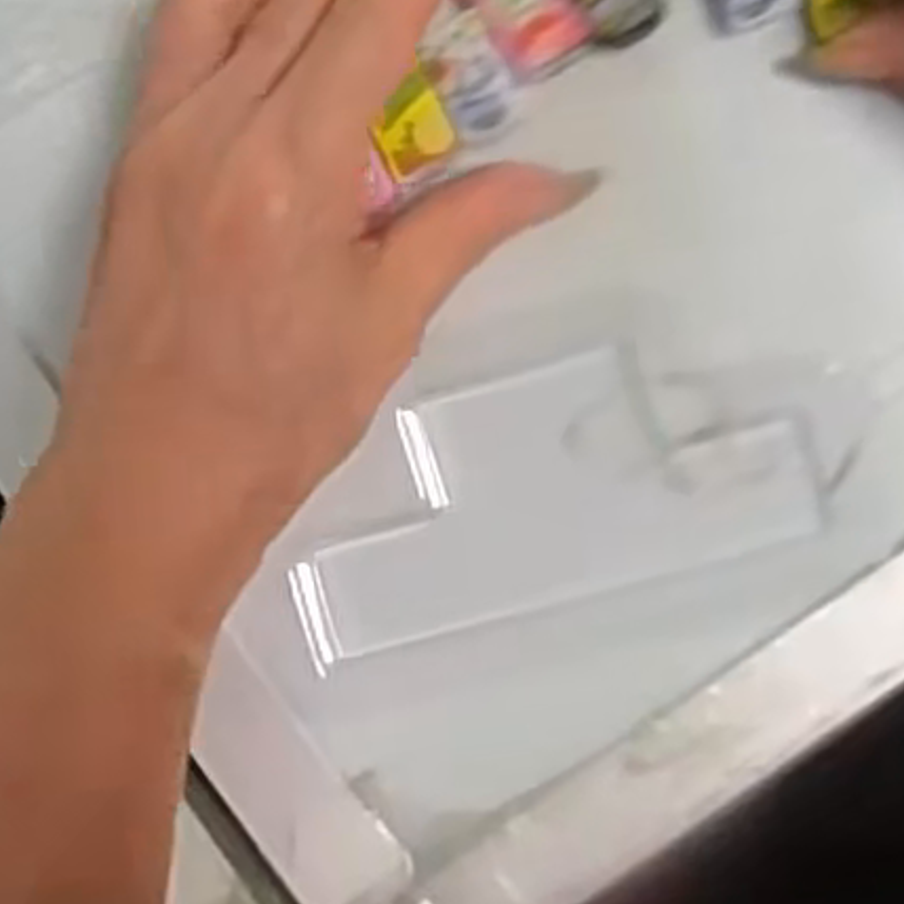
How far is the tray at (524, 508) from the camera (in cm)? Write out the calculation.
Endpoints: (289, 567), (807, 427)
Actual span ~ 11.9 cm
Span in pixels = sqrt((807 - 289)**2 + (567 - 427)**2) = 537 px
Focal length ~ 1470 px
Distance = focal length * actual span / span in pixels = 1470 * 11.9 / 537 = 32.6 cm
